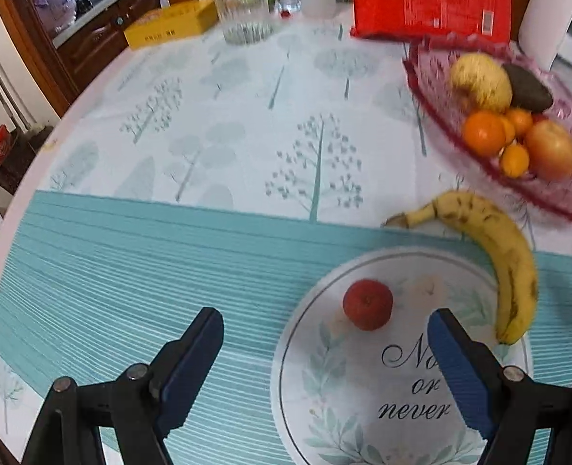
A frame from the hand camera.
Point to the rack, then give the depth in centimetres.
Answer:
There isn't a rack in this view.
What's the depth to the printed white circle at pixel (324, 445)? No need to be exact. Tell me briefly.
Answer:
About 16 centimeters from the camera.
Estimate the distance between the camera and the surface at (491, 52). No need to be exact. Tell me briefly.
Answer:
About 25 centimeters.
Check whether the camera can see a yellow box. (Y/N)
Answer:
Y
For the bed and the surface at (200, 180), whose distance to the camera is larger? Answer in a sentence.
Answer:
I can't find the bed in this picture.
